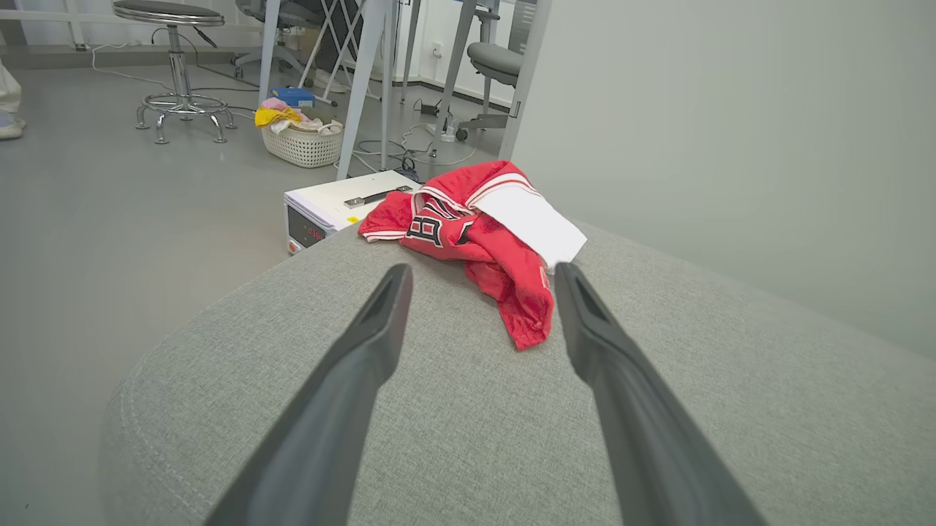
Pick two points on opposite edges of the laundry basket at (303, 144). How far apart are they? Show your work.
Physical size ≈ 13.3 cm
Edge pixels: (302, 130), (305, 167)
Apparent size = √((305 − 302)² + (167 − 130)²) = 37 px
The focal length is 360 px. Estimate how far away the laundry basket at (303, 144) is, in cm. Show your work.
Distance = focal length × physical size ÷ apparent size = 360 × 13.3 ÷ 37 = 129.4 cm
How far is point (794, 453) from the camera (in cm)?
24.0
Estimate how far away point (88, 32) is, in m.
1.914
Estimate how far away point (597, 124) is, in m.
0.685
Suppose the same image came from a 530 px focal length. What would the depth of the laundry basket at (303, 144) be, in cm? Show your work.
Distance = focal length × physical size ÷ apparent size = 530 × 13.3 ÷ 37 = 190.5 cm
